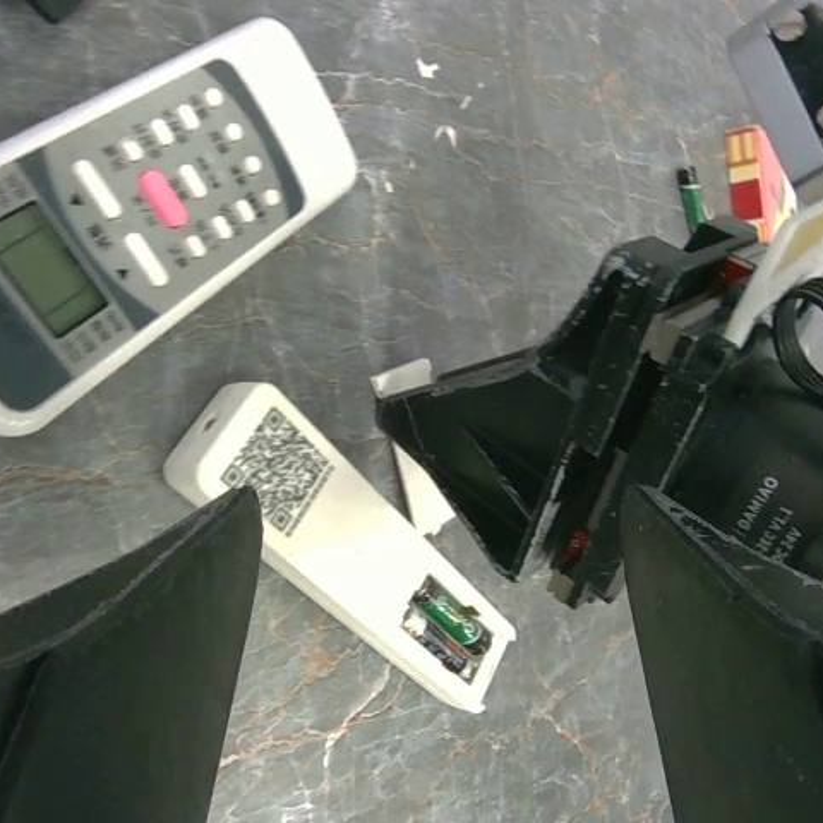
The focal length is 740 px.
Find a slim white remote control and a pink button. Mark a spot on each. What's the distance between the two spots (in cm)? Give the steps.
Slim white remote control: at (311, 515), depth ≈ 21.3 cm
Pink button: at (163, 199), depth ≈ 18.3 cm
Offset in the image plane ≈ 8.8 cm
Depth offset = 21.3 - 18.3 = 3.0 cm
Total distance = sqrt(offset in the image plane^2 + depth offset^2) = sqrt(8.8^2 + 3.0^2) = 9.3 cm
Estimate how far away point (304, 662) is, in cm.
23.8
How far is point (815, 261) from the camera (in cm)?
16.1
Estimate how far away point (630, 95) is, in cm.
38.7
